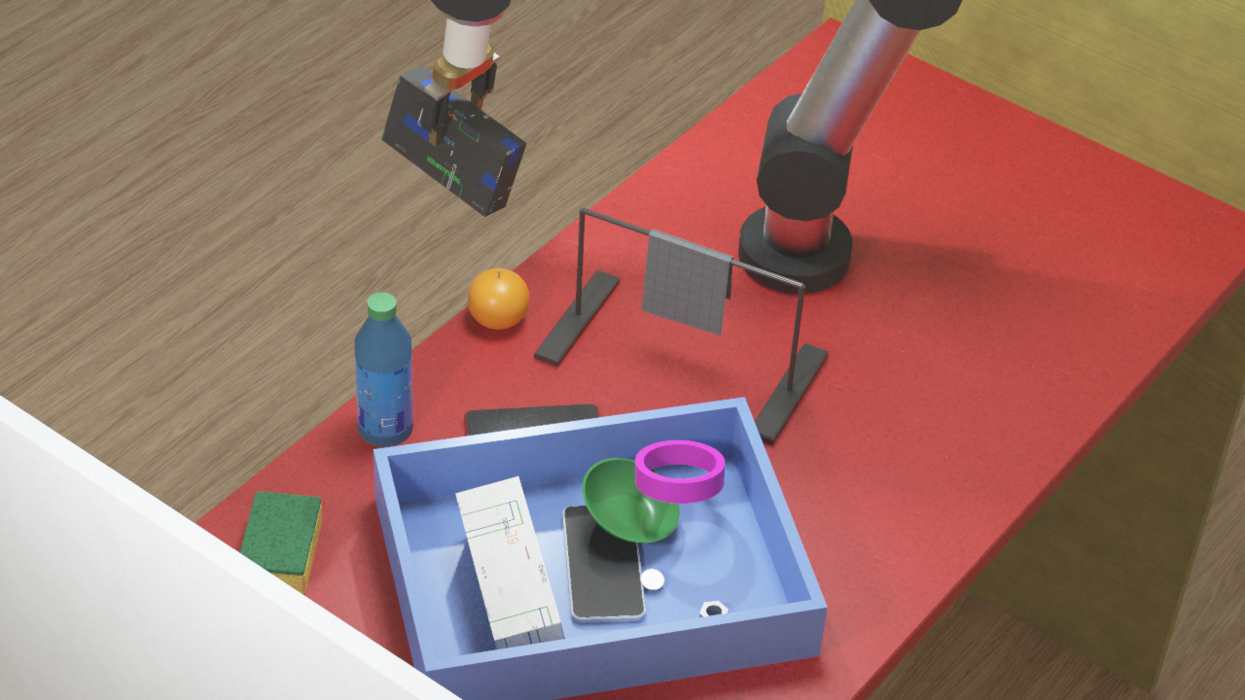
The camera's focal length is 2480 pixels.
Along the optical axis, the spot at (882, 689) is offset behind the sponge seen at (283, 536) by 3.5 feet.
The 3D distance between the spot at (882, 689) and the phone seen at (600, 572) comes to 3.8 feet.
Of the box seen at (510, 565) and the spot at (794, 266), the shallower in depth is the box seen at (510, 565).
From the viewpoint of this photo, the phone seen at (600, 572) is 8.4 feet away.
In the depth comparison of the spot at (485, 59) and the spot at (669, 639), the closer one is the spot at (669, 639).
Relative to the camera, the spot at (439, 465) sits at a depth of 8.5 feet.
Measured from the camera, the spot at (907, 13) is 8.6 feet away.
